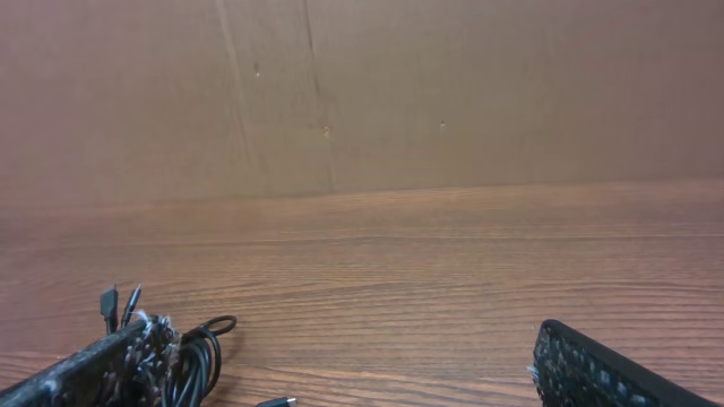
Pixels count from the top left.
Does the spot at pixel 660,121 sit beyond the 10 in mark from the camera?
Yes
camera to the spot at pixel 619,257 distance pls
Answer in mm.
395 mm
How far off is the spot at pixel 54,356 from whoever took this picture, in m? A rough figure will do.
0.37 m
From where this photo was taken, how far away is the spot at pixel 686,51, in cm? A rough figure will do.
48 cm
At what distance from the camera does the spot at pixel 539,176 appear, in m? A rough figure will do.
0.59 m
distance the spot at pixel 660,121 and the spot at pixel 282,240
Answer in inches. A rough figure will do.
22 in
